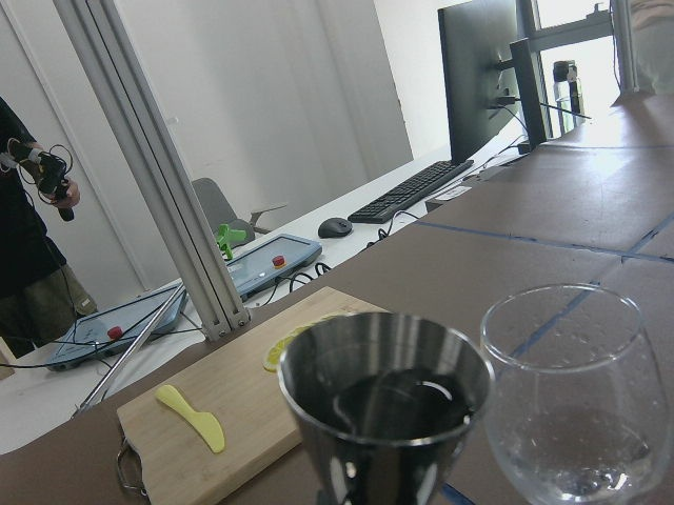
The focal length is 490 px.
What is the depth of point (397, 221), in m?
1.272
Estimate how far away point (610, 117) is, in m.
1.158
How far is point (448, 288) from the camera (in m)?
0.663
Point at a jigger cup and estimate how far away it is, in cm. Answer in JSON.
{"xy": [371, 370], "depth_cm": 20.6}
